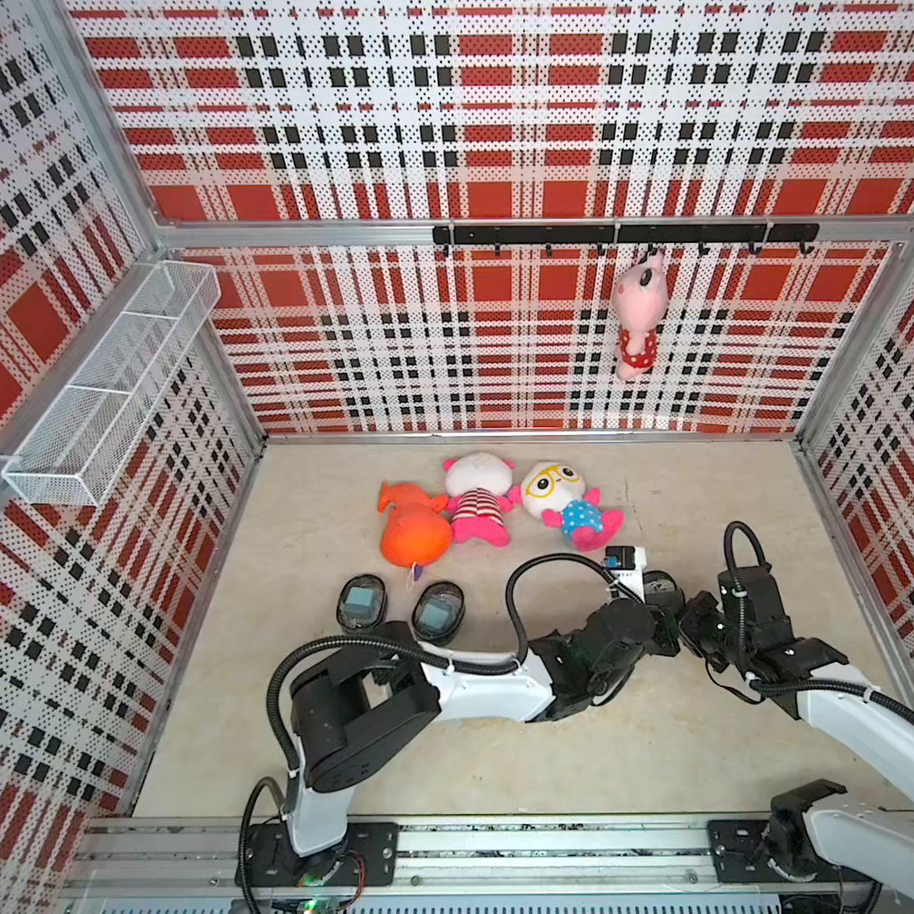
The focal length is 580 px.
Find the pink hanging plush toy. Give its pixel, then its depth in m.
(639, 296), 0.919 m
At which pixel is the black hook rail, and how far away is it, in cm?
(496, 235), 90.1 cm
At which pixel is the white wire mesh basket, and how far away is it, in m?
(143, 343), 0.838 m
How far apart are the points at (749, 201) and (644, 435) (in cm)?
51.9
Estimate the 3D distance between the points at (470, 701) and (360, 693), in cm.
9.7
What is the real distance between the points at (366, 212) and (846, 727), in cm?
92.0
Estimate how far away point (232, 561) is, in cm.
106.7
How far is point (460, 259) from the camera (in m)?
0.97
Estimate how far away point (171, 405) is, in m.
0.99
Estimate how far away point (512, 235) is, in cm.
90.4
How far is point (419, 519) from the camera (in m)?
1.00
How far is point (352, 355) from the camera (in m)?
1.13
